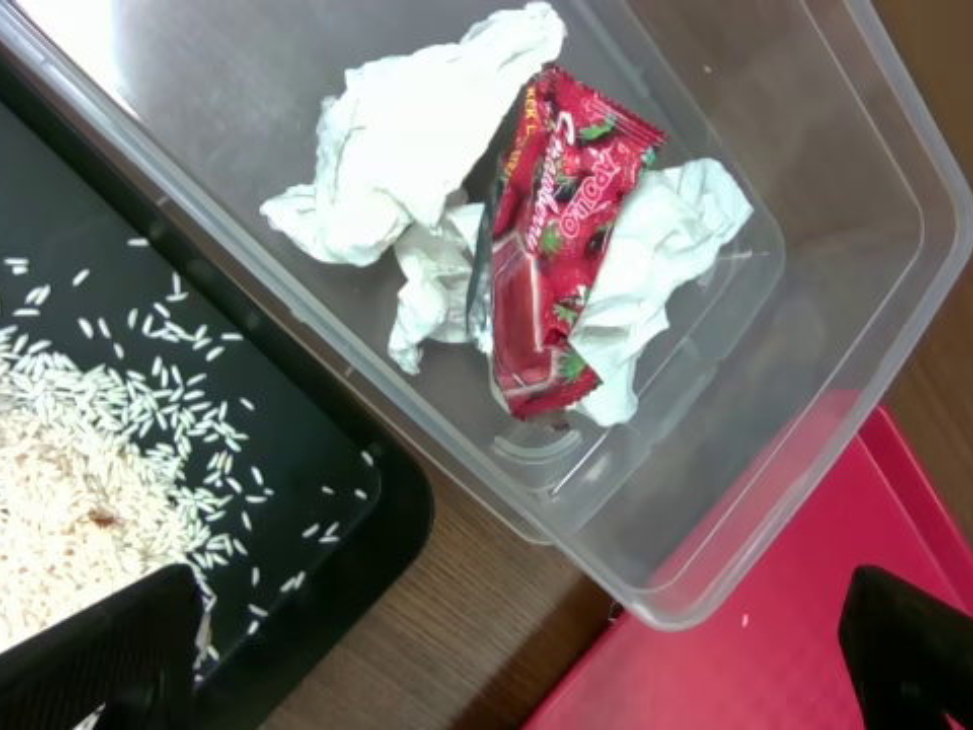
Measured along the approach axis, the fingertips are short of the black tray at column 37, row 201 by 13.8 cm.
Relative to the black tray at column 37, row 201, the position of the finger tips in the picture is lower.
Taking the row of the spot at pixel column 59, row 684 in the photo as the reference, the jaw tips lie above it.
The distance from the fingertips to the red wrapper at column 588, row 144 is 18.8 cm.
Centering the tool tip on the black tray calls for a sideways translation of 15.5 cm to the left.
